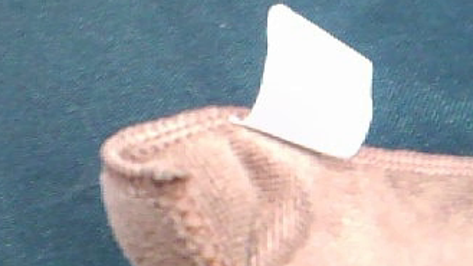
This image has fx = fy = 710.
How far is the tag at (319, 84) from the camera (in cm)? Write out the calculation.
Physical size ≈ 4.5 cm
Opposite edges: (263, 68), (371, 99)
Size in pixels = √((371 − 263)² + (99 − 68)²) = 112 px
Distance = focal length × physical size ÷ size in pixels = 710 × 4.5 ÷ 112 = 28.5 cm
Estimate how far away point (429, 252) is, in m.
0.219
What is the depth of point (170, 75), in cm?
29.1
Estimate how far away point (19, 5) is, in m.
0.324
